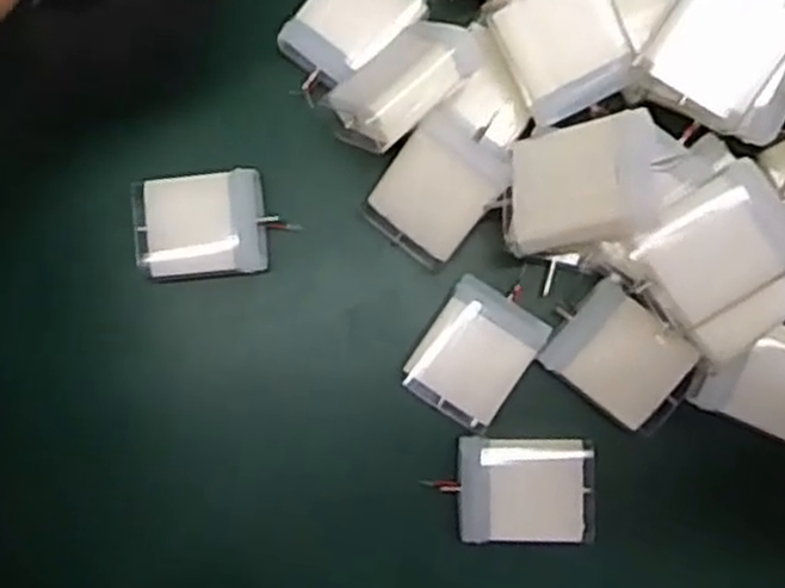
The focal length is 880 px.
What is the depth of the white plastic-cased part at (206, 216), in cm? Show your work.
Edges: (134, 242), (300, 227)
Actual span ~ 6.8 cm
Apparent span = sqrt((300 - 134)**2 + (242 - 227)**2) = 167 px
Distance from the camera = focal length * actual span / apparent span = 880 * 6.8 / 167 = 35.8 cm
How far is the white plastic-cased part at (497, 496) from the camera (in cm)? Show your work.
Edges: (421, 483), (593, 485)
Actual span ~ 6.7 cm
Apparent span = sqrt((593 - 421)**2 + (485 - 483)**2) = 172 px
Distance from the camera = focal length * actual span / apparent span = 880 * 6.7 / 172 = 34.3 cm
